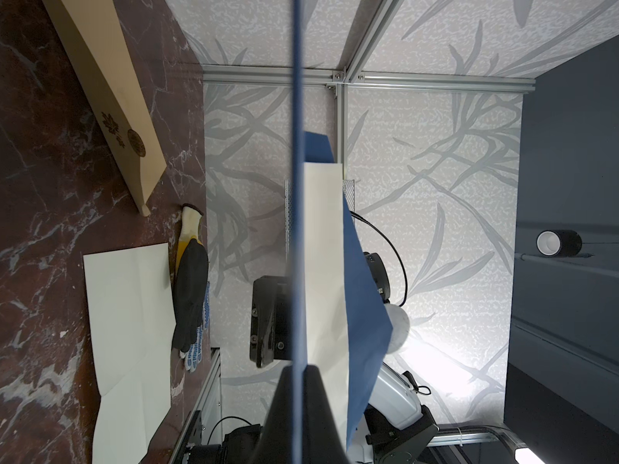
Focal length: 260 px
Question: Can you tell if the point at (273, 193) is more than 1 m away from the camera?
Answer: Nope.

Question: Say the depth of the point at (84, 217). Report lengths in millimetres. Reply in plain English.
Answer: The point at (84, 217) lies at roughly 239 mm from the camera.

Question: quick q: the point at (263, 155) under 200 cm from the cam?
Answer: Yep.

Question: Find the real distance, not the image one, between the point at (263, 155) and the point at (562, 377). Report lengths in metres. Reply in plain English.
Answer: distance from the point at (263, 155) to the point at (562, 377) is roughly 2.961 m

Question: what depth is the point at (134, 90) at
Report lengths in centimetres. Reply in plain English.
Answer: Relative to the camera, the point at (134, 90) sits at a depth of 32.2 cm.

